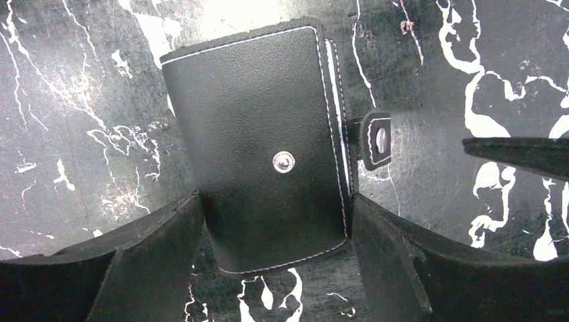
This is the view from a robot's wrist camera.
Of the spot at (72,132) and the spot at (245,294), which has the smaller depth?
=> the spot at (72,132)
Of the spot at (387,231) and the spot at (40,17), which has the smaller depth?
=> the spot at (387,231)
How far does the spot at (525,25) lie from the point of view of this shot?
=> 136 millimeters
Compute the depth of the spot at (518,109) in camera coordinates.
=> 146 millimeters
